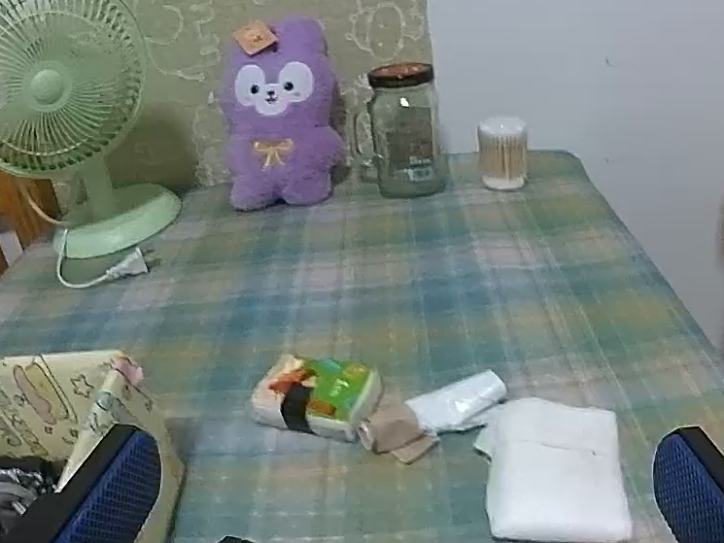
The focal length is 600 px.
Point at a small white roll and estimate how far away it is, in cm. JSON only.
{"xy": [459, 401], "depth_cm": 35.7}
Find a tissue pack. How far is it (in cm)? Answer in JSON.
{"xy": [318, 391], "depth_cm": 36.7}
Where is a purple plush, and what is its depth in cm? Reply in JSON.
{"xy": [282, 113], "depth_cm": 64.3}
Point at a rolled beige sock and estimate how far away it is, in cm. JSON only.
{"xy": [396, 433], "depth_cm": 34.4}
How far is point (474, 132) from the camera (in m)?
0.762
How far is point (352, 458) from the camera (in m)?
0.348
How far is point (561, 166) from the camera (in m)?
0.718
